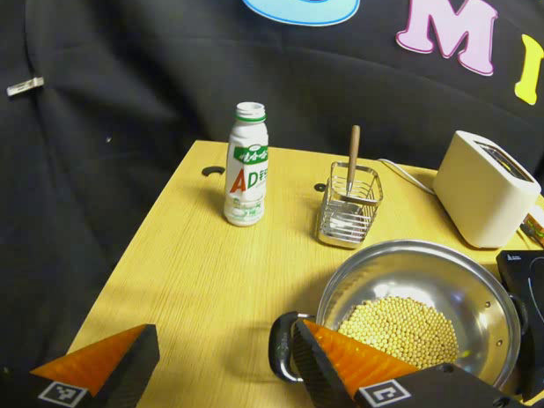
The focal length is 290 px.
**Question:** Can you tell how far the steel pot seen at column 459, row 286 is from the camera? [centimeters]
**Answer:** 28 centimeters

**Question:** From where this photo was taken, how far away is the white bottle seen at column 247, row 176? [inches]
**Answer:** 15 inches

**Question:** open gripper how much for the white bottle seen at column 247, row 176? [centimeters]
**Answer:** 6 centimeters

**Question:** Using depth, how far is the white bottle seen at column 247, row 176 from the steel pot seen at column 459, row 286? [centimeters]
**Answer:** 35 centimeters

